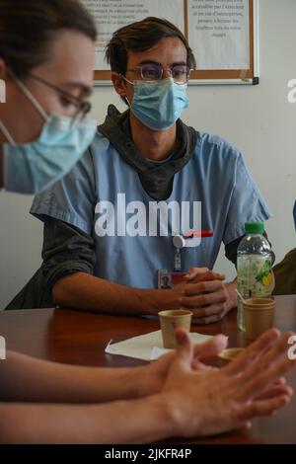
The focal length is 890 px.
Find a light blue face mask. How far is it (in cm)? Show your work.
Pixel: (159, 103)
Opposite edges: (130, 106), (187, 100)
Size in the image = sqrt((187 - 130)^2 + (106 - 100)^2) = 57 px
Real size: about 12.7 cm
Depth = focal length * real size / size in the image = 890 * 12.7 / 57 = 198.3 cm
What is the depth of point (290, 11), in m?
2.626
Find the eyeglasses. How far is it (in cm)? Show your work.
Pixel: (159, 71)
Opposite edges: (127, 70), (189, 74)
Size in the image = sqrt((189 - 127)^2 + (74 - 70)^2) = 62 px
Real size: about 13.8 cm
Depth = focal length * real size / size in the image = 890 * 13.8 / 62 = 198.1 cm
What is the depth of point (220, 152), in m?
2.063
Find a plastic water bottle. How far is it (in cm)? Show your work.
Pixel: (254, 267)
Opposite edges: (244, 330), (258, 222)
Size in the image = sqrt((258 - 244)^2 + (330 - 222)^2) = 109 px
Real size: about 19.9 cm
Depth = focal length * real size / size in the image = 890 * 19.9 / 109 = 162.5 cm
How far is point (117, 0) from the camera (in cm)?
253.9
